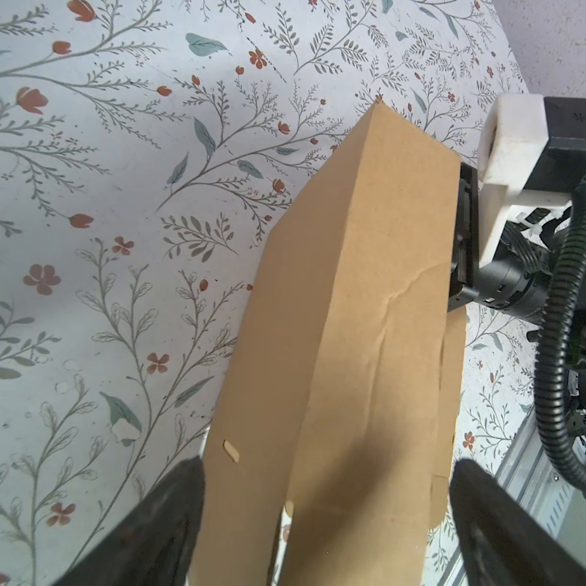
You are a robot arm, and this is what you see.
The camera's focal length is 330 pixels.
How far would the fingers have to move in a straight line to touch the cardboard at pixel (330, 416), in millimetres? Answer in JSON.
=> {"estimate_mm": 18}
